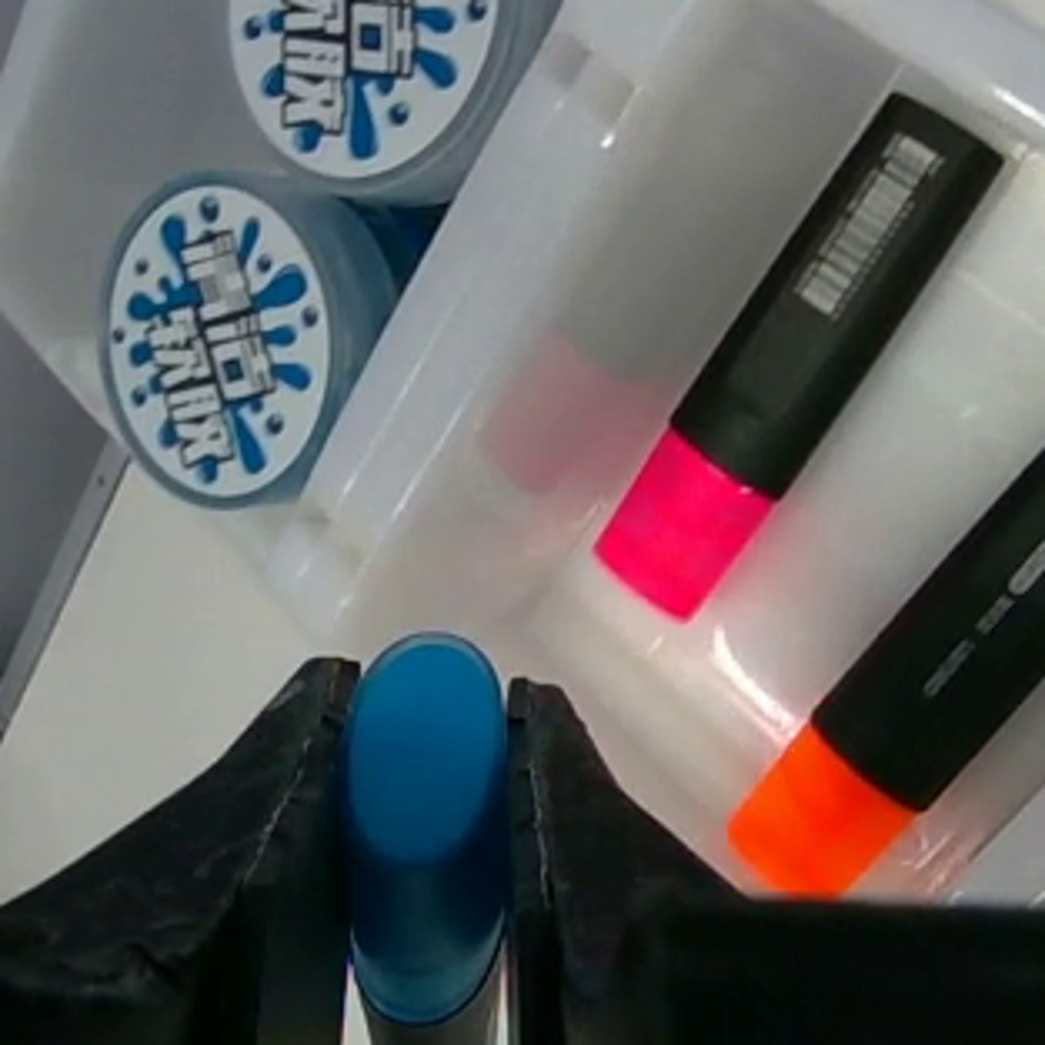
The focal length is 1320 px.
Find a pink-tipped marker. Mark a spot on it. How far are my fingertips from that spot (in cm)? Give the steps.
Where the fingertips would meet: at (433, 703), depth ~ 14.9 cm
Pink-tipped marker: at (789, 362), depth ~ 24.0 cm
Ahead = object depth - fingertip depth = 24.0 - 14.9 = 9.1 cm
Right of the fingertips ~ 6.1 cm
Down from the fingertips ~ -5.2 cm
Distance = sqrt(ahead**2 + right**2 + down**2) = sqrt(9.1**2 + 6.1**2 + (-5.2)**2) = 12.1 cm
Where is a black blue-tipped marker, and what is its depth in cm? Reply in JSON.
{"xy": [425, 829], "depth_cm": 11.4}
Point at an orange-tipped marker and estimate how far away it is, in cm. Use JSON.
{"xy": [956, 662], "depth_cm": 23.1}
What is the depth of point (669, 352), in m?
0.249
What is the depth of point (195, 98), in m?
0.287
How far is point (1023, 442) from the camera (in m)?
0.234
